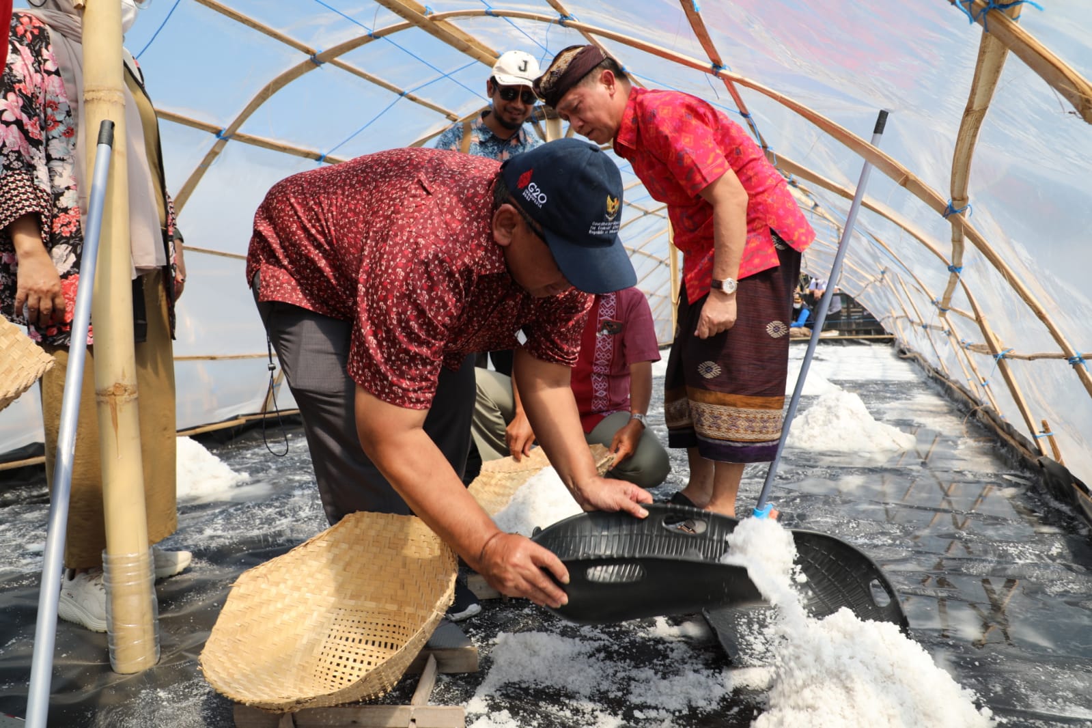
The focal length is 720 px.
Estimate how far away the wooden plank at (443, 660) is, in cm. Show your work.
Endpoints: (410, 665), (479, 662)
Real size: about 15.4 cm
Apparent size = sqrt((479 - 410)^2 + (665 - 662)^2) = 69 px
Distance = focal length * real size / apparent size = 720 * 15.4 / 69 = 160.7 cm
